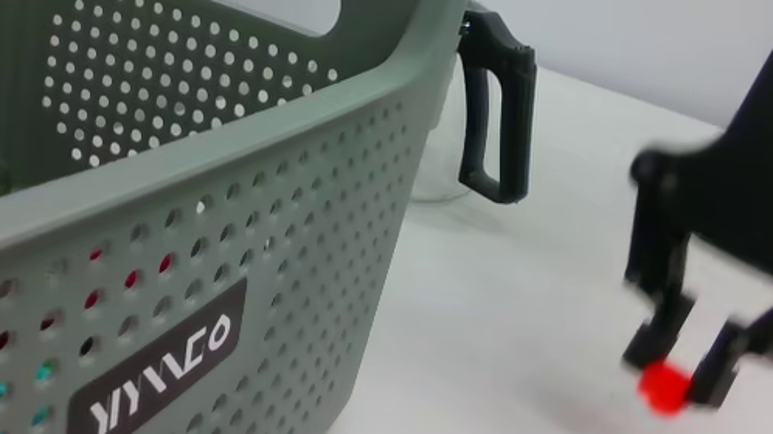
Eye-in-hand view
Taking its longest dimension, the black handle measures about four inches.
